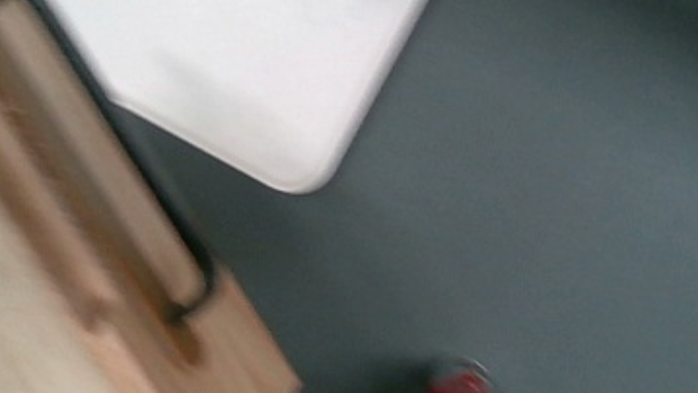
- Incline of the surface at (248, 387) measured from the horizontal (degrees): 88
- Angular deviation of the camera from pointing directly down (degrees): 11
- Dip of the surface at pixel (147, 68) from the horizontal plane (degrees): 0
